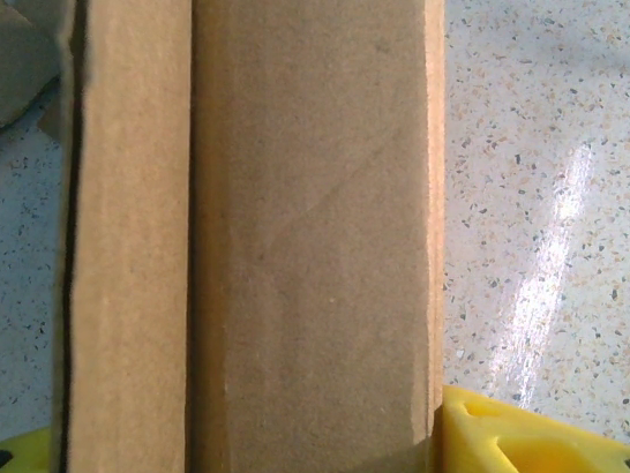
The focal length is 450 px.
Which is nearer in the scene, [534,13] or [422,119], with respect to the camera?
[422,119]

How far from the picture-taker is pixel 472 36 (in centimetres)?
24.9

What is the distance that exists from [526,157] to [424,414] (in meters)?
0.21

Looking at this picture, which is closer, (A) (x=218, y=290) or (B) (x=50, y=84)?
(A) (x=218, y=290)

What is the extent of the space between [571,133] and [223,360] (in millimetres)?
240

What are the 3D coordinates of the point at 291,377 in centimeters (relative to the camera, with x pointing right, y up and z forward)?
(-0.4, -2.2, 7.1)

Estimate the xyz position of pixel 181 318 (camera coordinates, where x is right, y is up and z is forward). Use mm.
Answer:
(-21, -13, 70)

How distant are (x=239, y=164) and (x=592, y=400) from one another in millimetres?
237

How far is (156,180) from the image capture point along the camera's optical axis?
6.2 centimetres

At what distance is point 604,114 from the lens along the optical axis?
24.2 centimetres

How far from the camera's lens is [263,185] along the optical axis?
7.3 centimetres

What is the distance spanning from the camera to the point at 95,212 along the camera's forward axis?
0.05 meters

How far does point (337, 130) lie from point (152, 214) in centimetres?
3.2

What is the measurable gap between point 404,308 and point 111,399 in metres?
0.04

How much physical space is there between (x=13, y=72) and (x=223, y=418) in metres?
0.26

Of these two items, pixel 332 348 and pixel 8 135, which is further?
pixel 8 135

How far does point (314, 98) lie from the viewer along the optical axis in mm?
74

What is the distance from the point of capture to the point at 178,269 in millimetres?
69

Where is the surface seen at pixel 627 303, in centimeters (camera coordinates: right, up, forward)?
(16.1, -3.5, 23.1)

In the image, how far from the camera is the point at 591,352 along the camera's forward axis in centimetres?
22.9

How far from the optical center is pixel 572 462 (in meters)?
0.07
